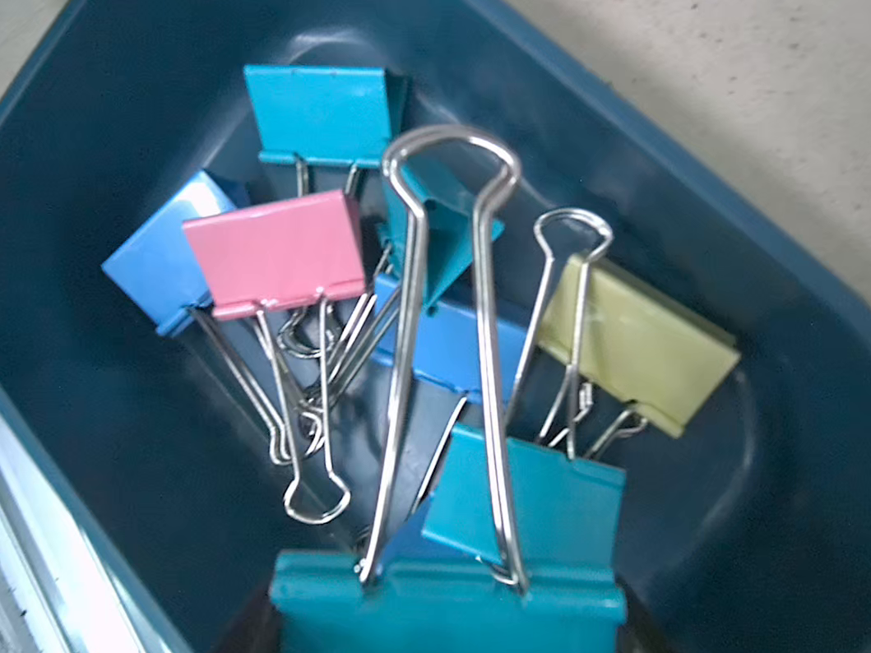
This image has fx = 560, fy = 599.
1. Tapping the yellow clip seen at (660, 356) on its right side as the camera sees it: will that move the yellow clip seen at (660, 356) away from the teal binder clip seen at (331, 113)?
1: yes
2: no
2: no
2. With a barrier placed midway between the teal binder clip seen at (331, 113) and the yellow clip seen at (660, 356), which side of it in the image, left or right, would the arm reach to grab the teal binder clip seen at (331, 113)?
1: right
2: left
2: left
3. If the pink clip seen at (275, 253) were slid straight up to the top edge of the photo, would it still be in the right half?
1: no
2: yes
1: no
